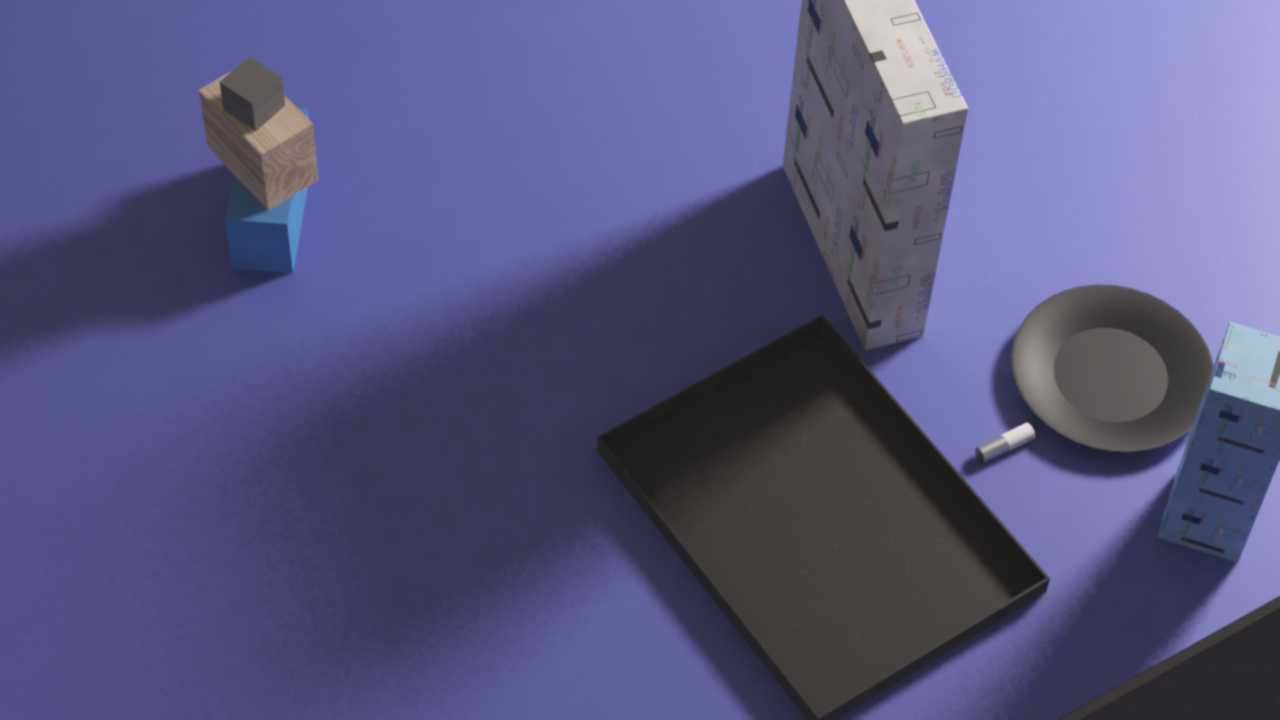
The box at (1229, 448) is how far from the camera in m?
2.12 m

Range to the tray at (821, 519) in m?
2.24 m

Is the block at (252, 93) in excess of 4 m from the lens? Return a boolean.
false

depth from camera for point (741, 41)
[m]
2.53 m

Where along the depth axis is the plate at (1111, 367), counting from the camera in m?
2.33 m

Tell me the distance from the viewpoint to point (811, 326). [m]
2.33 m

